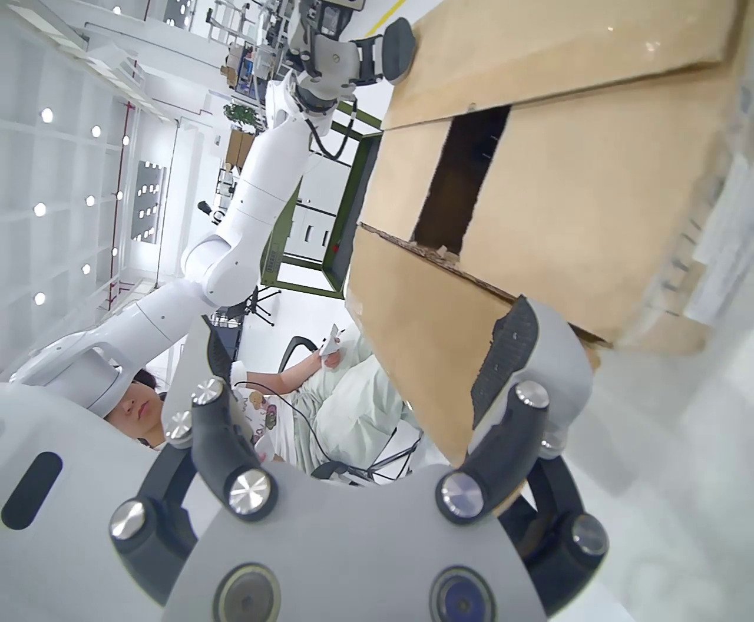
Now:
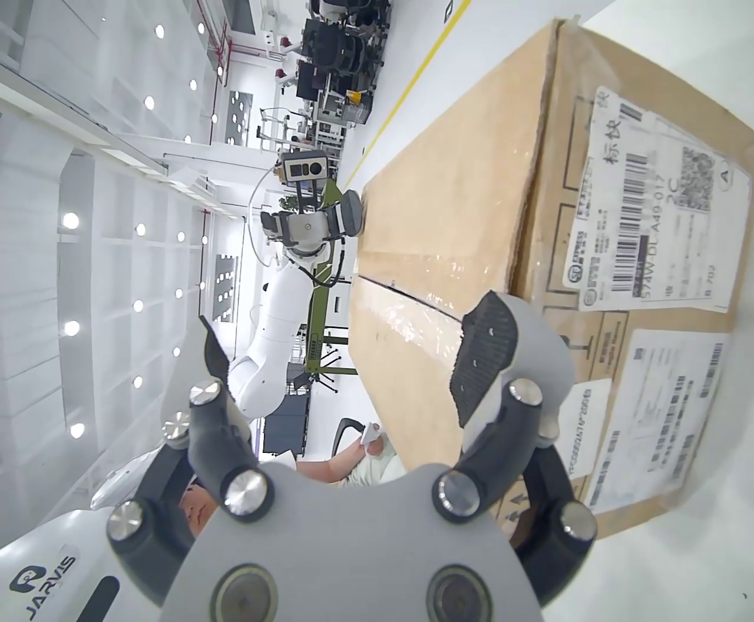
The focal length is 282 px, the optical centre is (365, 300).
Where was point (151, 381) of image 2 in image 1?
[56, 299]
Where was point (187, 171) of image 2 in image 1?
[112, 49]
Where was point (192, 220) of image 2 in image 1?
[112, 114]
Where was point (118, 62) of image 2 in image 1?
out of view
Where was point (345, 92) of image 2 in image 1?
out of view
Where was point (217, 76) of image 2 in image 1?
out of view
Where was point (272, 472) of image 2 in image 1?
on the gripper
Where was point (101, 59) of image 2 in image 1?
out of view
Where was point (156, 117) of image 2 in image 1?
out of view
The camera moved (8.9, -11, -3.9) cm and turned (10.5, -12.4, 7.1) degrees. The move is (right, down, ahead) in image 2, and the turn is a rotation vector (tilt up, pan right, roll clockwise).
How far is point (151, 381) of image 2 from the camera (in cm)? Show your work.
In image 1: (56, 299)
Lens distortion: too large to triangulate
Depth by eye ≈ 539.4 cm
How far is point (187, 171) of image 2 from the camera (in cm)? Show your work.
In image 1: (112, 49)
Lens distortion: too large to triangulate
Depth by eye ≈ 500.6 cm
